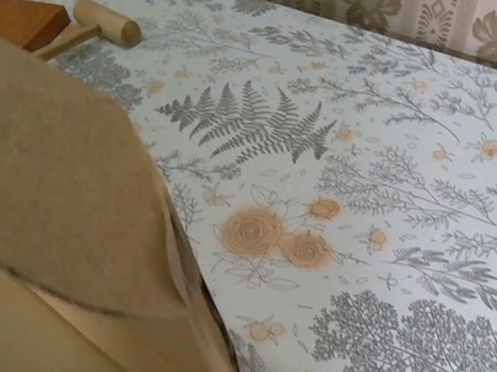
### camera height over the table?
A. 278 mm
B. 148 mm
A.

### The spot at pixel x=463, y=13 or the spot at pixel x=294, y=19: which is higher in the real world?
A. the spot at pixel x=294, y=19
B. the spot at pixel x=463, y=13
B.

